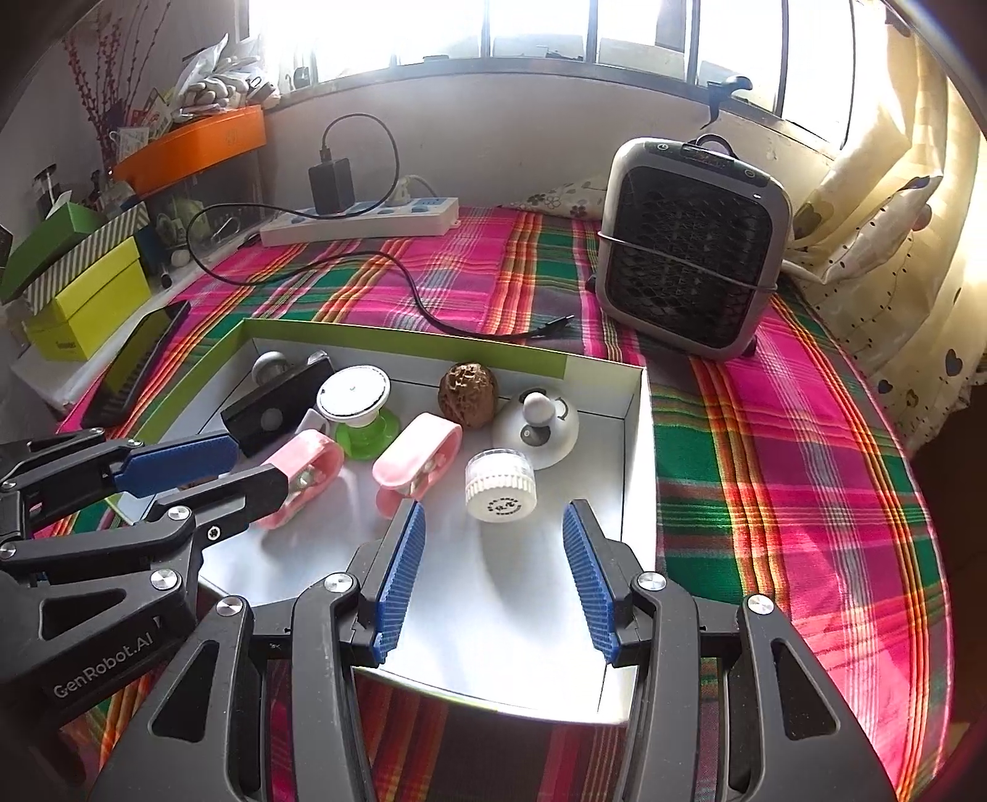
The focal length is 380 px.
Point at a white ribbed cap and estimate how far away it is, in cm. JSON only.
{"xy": [499, 485], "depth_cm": 13.3}
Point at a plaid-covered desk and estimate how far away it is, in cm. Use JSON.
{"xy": [771, 494], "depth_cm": 15.5}
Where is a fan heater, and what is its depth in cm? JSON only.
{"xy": [688, 247], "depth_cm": 18.4}
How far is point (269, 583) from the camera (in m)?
0.13
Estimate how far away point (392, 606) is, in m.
0.08
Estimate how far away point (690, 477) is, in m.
0.17
